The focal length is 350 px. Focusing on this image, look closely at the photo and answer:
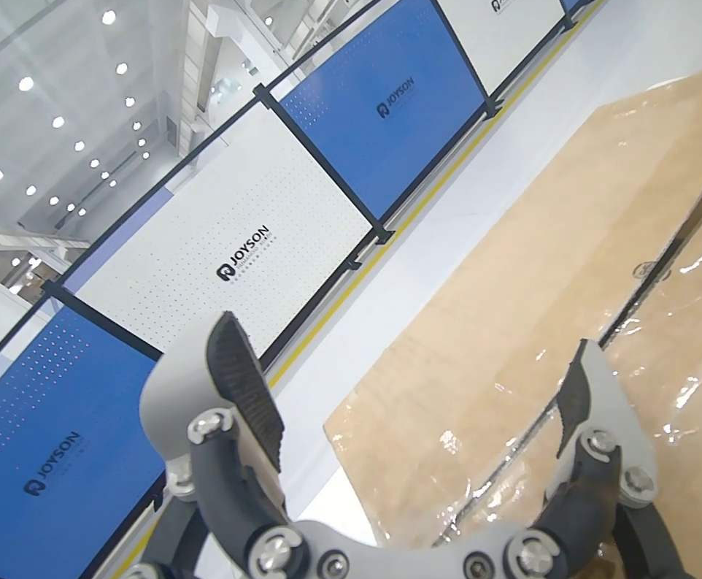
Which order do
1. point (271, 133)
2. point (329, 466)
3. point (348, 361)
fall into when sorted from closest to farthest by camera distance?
point (329, 466)
point (348, 361)
point (271, 133)

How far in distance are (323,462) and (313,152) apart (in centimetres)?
173.8

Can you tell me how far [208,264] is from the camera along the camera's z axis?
204.5cm

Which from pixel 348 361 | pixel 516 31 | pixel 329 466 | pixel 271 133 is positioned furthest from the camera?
pixel 516 31

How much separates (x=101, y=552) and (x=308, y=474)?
151.3 cm

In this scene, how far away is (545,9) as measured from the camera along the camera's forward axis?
107.87 inches

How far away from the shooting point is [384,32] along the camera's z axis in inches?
90.89

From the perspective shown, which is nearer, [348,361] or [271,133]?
[348,361]

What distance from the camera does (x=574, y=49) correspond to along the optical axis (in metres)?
2.502

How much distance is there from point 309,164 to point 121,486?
211.3 centimetres

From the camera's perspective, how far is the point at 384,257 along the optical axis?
226.1 cm

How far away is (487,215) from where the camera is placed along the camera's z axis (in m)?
1.745

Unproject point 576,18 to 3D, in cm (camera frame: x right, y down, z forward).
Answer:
(197.8, -244.8, 291.3)

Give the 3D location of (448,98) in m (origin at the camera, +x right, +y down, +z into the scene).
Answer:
(0.695, -1.377, 2.539)

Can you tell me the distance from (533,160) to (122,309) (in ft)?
7.467

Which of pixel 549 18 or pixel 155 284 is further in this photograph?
pixel 549 18

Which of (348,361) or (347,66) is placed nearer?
(348,361)

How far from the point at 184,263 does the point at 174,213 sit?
0.854ft

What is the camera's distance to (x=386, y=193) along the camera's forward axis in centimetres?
243.9

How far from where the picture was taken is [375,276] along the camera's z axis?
2172mm

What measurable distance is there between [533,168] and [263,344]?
1.820 meters

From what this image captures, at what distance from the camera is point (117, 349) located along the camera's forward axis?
6.278ft

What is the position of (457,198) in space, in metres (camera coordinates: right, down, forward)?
(0.648, -0.559, 2.108)
